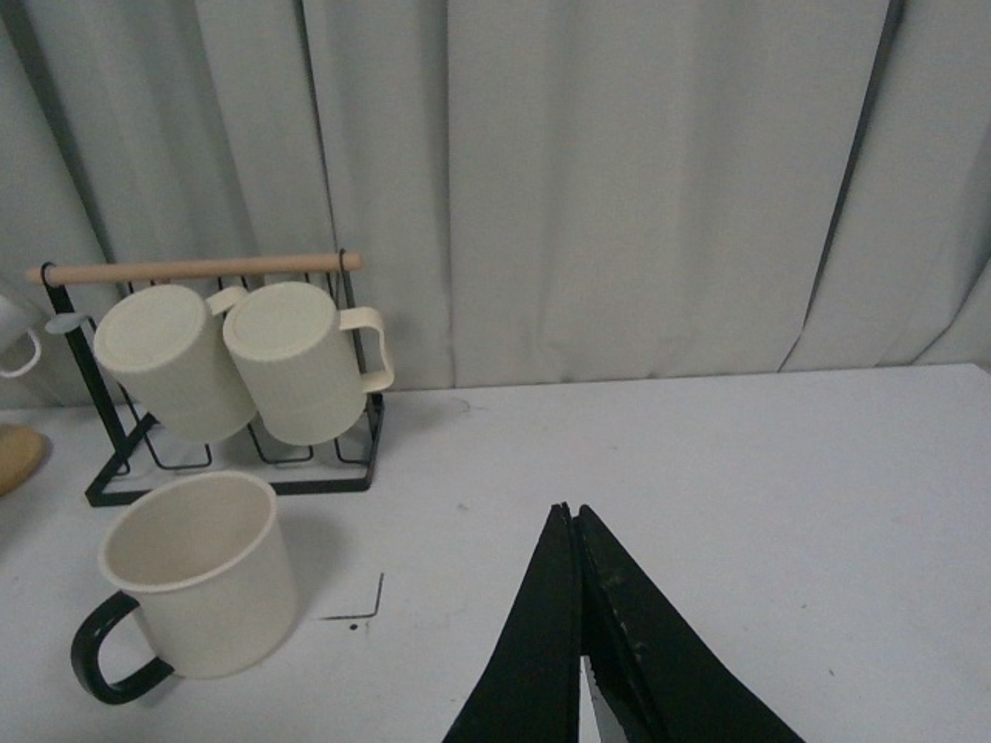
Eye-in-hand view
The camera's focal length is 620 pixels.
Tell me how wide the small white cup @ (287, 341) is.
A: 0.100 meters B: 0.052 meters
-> A
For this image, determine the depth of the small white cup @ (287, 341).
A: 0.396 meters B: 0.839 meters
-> A
